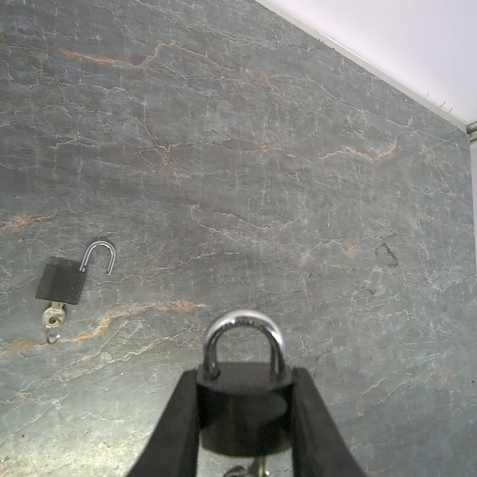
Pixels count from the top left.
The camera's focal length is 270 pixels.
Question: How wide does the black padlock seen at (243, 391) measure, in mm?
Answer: It's about 30 millimeters across.

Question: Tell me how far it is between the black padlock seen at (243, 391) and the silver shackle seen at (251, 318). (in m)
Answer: The distance is about 0.02 meters.

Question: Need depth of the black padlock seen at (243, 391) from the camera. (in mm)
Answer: I'd estimate 79 millimeters.

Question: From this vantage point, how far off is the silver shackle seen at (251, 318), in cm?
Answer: Maybe 8 centimeters.

